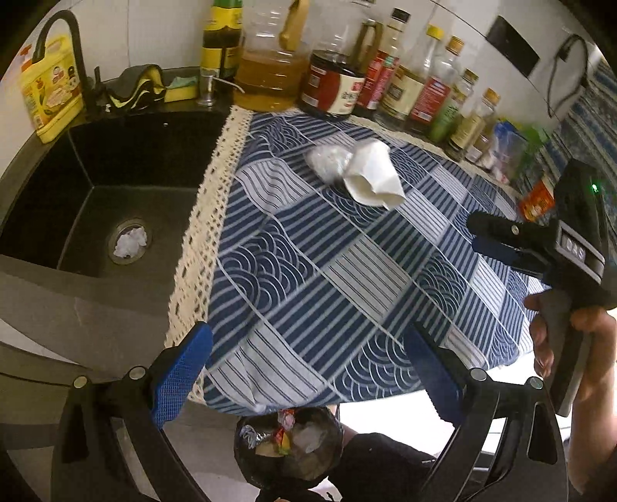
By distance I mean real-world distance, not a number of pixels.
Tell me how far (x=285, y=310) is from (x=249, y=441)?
40.9 cm

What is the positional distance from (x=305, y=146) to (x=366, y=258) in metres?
0.183

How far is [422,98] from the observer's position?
0.359 m

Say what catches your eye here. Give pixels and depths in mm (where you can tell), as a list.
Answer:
- yellow detergent tub [50,92]
- crumpled white tissue [372,176]: 251 mm
- tap [80,53]
- black sink [115,185]: 402 mm
- clear plastic wad [328,160]
- black bin [289,443]: 437 mm

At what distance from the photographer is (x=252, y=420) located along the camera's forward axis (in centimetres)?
41.9

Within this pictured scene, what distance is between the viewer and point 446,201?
0.342 metres

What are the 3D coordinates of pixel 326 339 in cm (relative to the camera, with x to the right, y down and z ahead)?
(1.4, 6.9, 19.4)

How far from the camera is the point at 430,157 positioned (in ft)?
1.323

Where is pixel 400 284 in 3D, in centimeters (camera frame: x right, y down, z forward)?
(9.7, 2.8, 24.1)

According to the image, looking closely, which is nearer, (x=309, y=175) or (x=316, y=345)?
(x=316, y=345)

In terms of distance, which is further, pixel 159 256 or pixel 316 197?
pixel 159 256

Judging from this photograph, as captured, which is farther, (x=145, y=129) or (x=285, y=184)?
(x=145, y=129)

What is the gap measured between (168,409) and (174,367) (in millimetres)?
17

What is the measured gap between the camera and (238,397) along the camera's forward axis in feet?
0.508

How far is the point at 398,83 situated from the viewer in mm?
324

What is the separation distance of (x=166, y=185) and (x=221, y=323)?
0.410 m

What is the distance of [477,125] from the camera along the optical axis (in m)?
0.347

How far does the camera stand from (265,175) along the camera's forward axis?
0.862 ft
